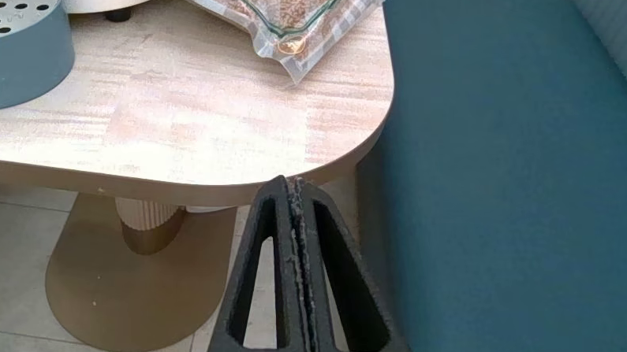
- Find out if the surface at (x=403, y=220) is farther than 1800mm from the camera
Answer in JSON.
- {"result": false}
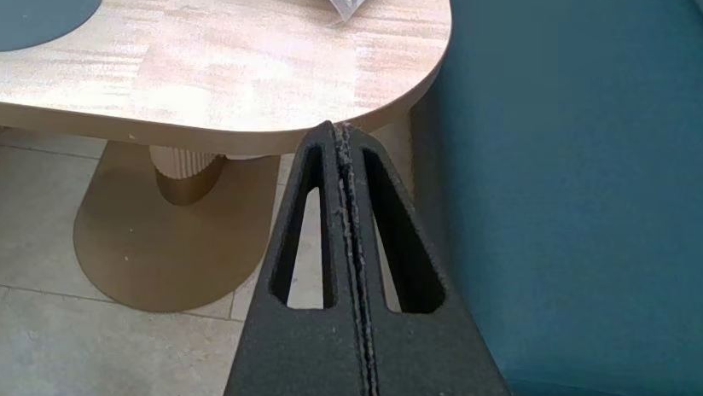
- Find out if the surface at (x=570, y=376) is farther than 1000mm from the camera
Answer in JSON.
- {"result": false}
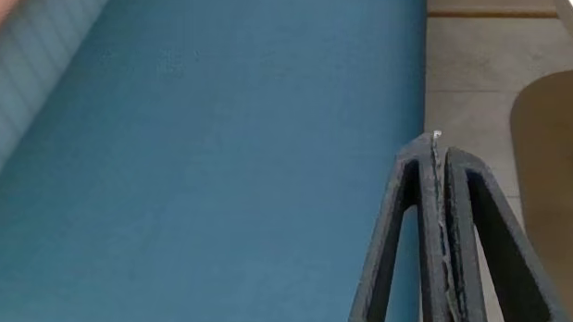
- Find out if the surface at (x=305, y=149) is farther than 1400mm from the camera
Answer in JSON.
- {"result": false}
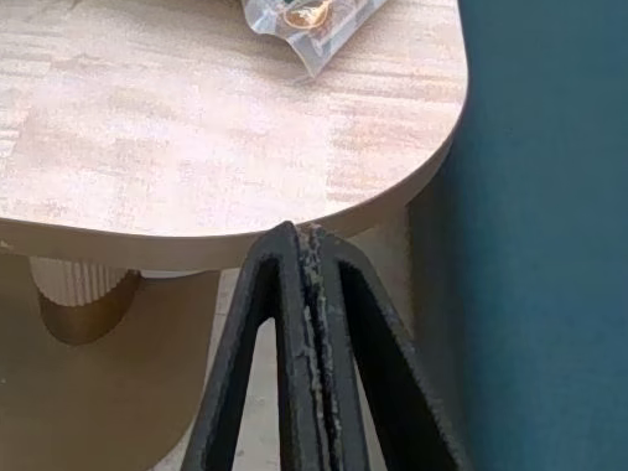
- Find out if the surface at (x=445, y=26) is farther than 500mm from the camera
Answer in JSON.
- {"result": false}
